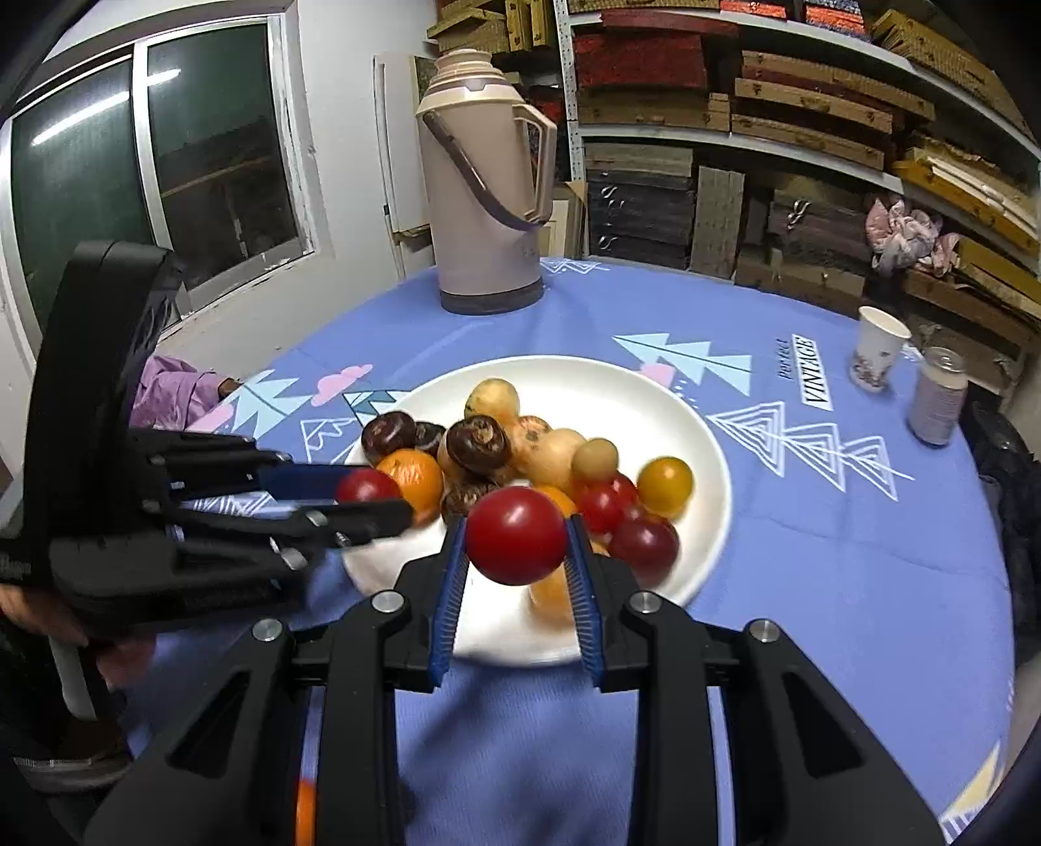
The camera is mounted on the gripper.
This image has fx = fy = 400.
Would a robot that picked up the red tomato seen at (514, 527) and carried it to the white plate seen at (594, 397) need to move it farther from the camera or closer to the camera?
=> farther
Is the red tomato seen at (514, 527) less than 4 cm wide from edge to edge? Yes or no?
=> Yes
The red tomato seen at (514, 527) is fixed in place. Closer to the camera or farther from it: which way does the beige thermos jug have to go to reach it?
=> closer
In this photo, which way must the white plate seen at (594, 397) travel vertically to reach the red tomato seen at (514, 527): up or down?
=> down
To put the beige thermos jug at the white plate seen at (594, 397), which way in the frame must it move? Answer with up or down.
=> down
